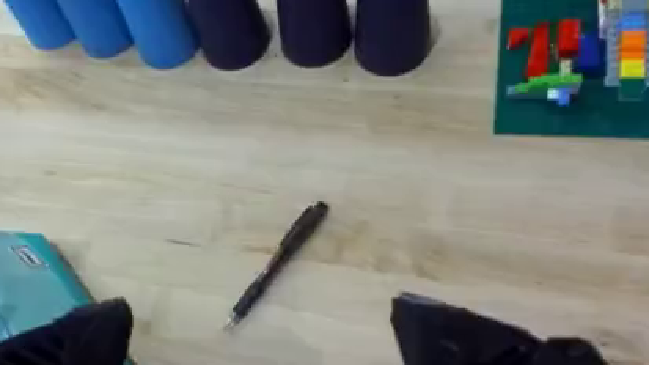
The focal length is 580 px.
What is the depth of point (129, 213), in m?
0.568
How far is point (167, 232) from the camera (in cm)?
55.1
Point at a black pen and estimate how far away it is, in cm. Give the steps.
Location: (311, 216)
Endpoints: (224, 327), (324, 202)
Apparent size = sqrt((324 - 224)^2 + (327 - 202)^2) = 160 px
Actual size: about 14.1 cm
Distance from the camera = focal length * actual size / apparent size = 580 * 14.1 / 160 = 51.1 cm
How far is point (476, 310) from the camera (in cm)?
46.3
